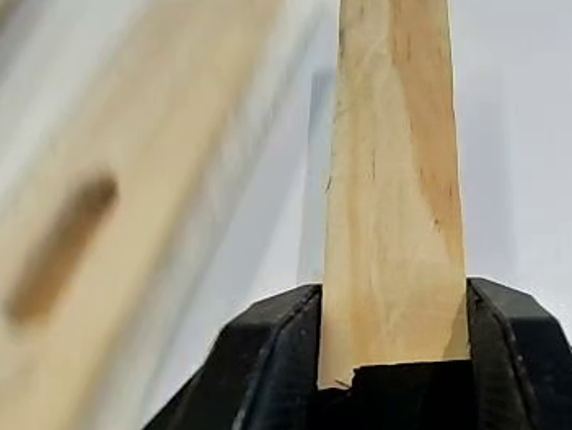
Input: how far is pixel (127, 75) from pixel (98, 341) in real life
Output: ~78 millimeters
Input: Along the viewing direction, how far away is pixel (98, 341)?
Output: ~110 millimeters
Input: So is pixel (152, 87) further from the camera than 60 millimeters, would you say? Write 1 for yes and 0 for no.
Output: 1
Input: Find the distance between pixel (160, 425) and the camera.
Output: ~65 millimeters
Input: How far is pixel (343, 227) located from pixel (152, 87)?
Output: ~74 millimeters
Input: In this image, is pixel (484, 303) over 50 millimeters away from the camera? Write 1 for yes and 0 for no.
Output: 1
